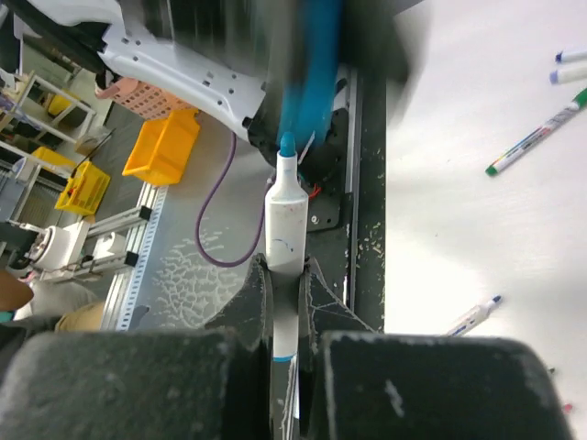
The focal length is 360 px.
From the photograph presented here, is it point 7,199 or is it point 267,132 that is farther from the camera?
point 7,199

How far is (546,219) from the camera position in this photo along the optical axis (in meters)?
0.327

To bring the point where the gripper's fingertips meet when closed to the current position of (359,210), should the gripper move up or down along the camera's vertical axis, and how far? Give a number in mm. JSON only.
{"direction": "up", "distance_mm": 31}

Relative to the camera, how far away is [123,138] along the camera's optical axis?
3562 mm

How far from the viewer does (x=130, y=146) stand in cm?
334.7

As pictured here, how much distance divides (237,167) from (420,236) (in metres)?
0.382

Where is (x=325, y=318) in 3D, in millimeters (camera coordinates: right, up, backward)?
(7, -23, -84)

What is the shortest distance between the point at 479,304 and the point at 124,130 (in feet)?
12.964

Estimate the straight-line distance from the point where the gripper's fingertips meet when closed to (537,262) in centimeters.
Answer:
27.8

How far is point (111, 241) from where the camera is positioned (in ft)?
2.693

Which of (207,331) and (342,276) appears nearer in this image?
(207,331)

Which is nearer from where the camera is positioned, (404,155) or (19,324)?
(404,155)

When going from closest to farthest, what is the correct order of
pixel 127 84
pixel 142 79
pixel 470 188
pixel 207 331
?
pixel 207 331 → pixel 470 188 → pixel 142 79 → pixel 127 84

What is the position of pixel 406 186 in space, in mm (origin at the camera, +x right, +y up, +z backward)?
(137, 42, -432)

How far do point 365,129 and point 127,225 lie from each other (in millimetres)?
590

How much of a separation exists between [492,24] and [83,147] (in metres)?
4.415

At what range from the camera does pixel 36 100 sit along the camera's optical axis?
3.979m

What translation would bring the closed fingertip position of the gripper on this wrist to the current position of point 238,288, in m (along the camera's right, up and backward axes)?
(-0.079, -0.083, -0.383)

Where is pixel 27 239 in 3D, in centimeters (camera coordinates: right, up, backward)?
(-65.4, -4.6, -87.1)

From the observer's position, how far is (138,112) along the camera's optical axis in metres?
0.865

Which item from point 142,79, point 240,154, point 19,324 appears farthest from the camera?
point 19,324

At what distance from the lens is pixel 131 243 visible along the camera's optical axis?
79.9cm

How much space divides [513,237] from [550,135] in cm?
11.3

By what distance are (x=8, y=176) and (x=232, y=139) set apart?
3.420 m

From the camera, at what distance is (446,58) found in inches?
18.60

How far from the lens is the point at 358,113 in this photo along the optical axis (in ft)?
1.762

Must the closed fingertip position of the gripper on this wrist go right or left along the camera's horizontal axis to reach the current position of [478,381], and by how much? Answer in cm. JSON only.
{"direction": "right", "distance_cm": 1.8}
